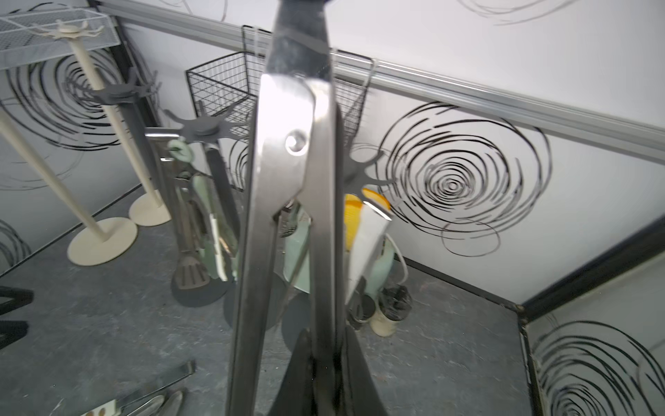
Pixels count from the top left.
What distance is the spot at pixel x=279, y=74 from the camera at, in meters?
0.066 m.
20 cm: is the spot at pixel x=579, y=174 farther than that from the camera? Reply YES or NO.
YES.
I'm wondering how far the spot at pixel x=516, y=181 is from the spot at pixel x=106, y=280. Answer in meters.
Close to 0.892 m.
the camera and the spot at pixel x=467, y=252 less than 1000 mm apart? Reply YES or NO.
YES.
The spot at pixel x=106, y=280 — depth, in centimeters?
Estimated at 52.8 cm.
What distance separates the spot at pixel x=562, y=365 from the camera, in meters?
Looks like 0.485 m.
